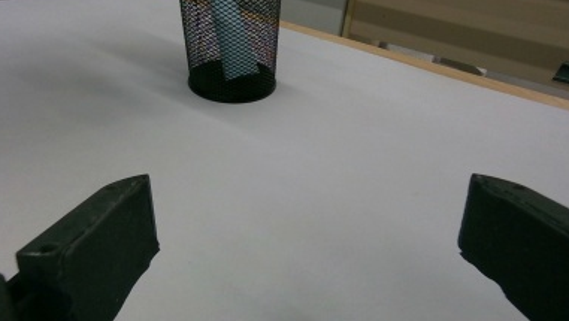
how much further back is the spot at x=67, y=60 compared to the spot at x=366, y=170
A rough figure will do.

9 centimetres

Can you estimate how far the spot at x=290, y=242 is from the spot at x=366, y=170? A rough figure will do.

9 centimetres

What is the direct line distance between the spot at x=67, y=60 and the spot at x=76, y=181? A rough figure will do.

19 centimetres

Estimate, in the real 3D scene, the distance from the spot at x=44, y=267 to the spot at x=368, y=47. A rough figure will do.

49 centimetres

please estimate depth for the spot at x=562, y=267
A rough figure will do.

7 centimetres

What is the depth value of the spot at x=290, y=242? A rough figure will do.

17 centimetres

